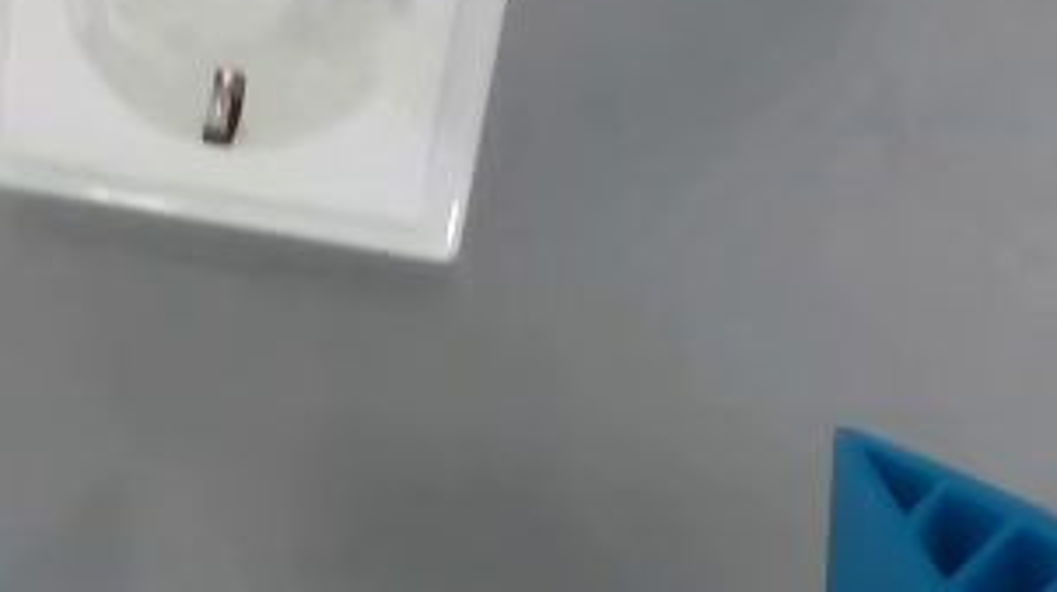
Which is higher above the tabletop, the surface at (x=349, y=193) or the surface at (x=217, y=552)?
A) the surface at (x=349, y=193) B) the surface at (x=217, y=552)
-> A)
